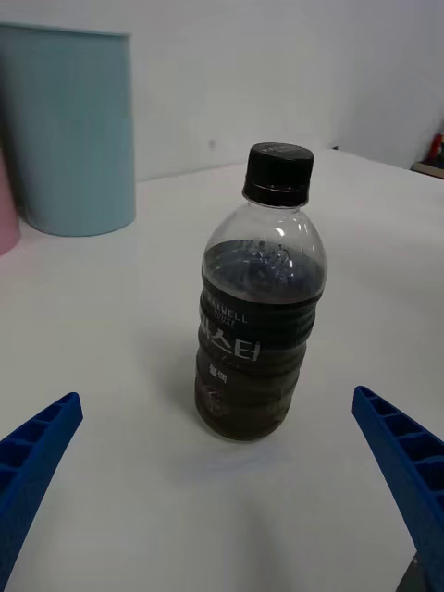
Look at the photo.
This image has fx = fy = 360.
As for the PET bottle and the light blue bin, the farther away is the light blue bin.
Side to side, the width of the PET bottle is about six centimetres.
